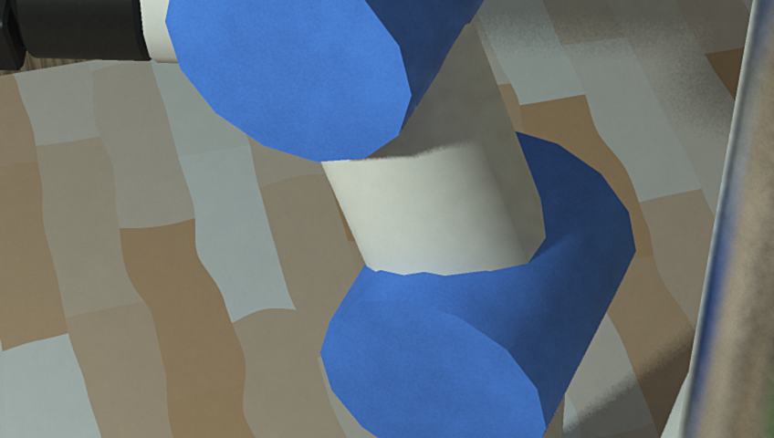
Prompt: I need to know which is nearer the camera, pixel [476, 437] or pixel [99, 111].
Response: pixel [476, 437]

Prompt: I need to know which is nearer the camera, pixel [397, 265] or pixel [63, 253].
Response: pixel [397, 265]

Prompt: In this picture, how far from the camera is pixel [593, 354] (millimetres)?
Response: 972

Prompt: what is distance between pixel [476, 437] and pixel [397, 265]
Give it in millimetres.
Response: 65

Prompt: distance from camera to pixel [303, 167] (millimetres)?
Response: 1051

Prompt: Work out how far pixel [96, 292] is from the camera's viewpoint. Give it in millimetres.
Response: 998

